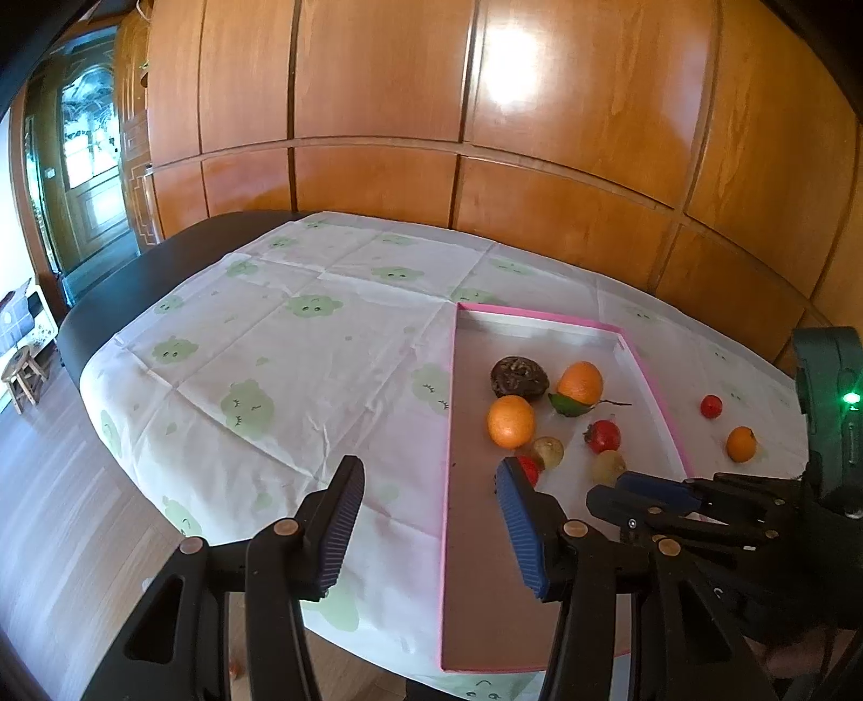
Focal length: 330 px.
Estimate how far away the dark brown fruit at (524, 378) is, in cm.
27.3
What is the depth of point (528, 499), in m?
0.09
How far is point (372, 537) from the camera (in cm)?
18.1
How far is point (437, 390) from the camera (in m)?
0.28
